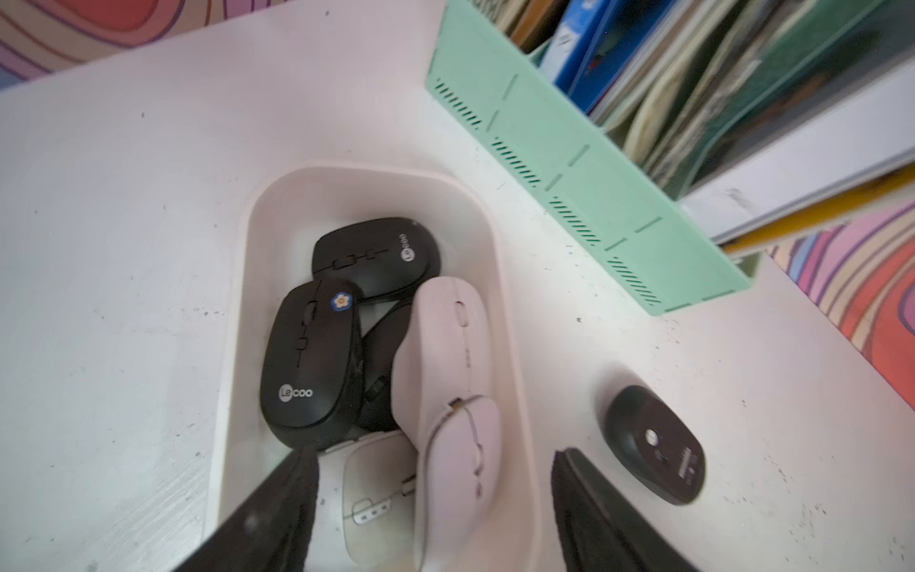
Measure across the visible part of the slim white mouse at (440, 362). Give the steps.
Physical size: about 6.2 cm
Endpoints: (393, 364), (490, 361)
Size in pixels = sqrt((490 - 393)^2 + (364 - 361)^2) = 97 px
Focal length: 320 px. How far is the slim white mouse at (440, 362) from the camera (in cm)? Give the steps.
Distance from the camera = focal length * physical size / size in pixels = 320 * 6.2 / 97 = 20.5 cm
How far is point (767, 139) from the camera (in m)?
0.216
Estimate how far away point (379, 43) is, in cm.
34.4
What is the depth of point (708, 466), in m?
0.294
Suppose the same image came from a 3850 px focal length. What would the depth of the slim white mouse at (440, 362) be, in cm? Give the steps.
Distance from the camera = focal length * physical size / size in pixels = 3850 * 6.2 / 97 = 246.1 cm
